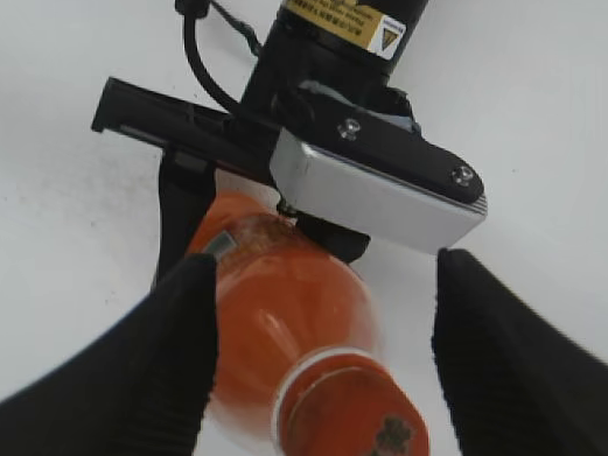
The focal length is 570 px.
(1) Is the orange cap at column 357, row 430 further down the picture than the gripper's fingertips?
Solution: yes
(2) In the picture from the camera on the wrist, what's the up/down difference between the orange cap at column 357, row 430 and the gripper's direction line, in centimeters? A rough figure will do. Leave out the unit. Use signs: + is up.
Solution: -2
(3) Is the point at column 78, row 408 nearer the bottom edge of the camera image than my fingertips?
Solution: yes
